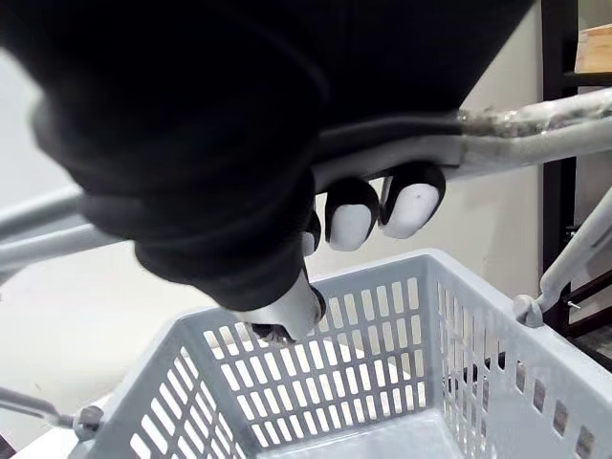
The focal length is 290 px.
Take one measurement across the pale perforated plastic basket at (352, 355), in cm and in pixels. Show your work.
Real size ≈ 25.4 cm
Edges: (146, 355), (583, 355)
Size in pixels = 583 - 146 = 437 px
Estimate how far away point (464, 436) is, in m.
0.250
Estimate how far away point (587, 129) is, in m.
0.078
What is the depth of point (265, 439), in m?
0.317
